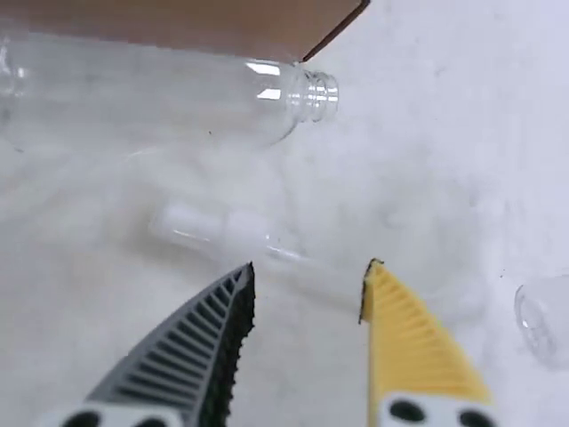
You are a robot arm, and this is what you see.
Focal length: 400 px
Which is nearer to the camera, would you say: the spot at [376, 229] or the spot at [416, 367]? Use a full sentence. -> Of the spot at [376, 229] and the spot at [416, 367], the camera is closer to the spot at [416, 367].
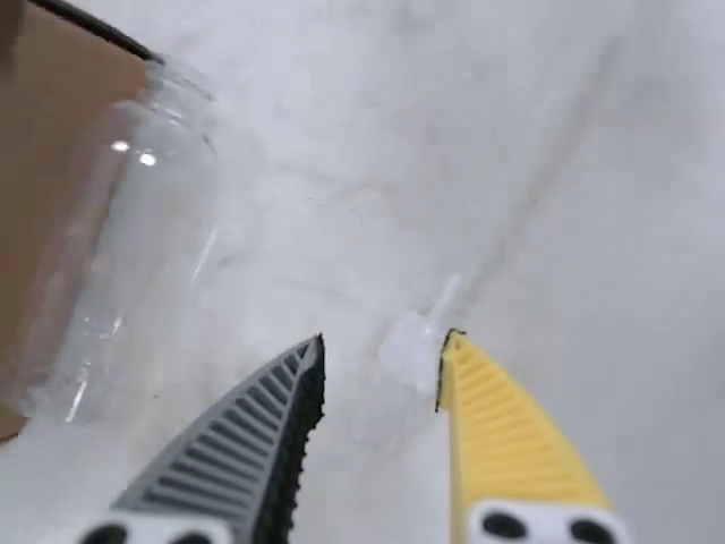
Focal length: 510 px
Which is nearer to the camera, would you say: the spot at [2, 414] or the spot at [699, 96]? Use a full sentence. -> Of the spot at [2, 414] and the spot at [699, 96], the camera is closer to the spot at [699, 96].
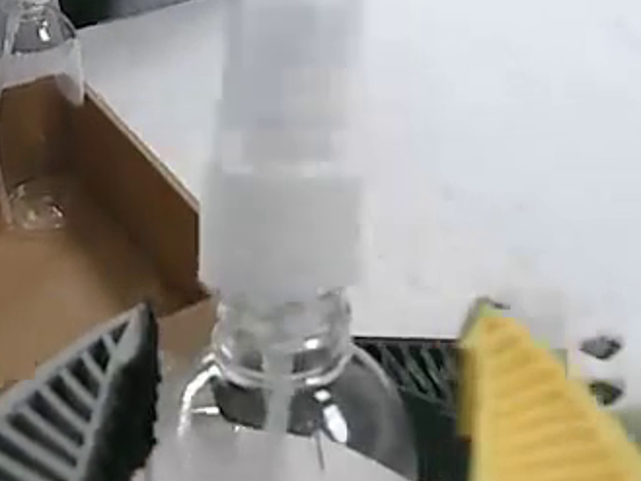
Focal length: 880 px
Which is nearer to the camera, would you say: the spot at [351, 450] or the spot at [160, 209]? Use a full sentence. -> Of the spot at [351, 450] and the spot at [160, 209], the camera is closer to the spot at [351, 450].
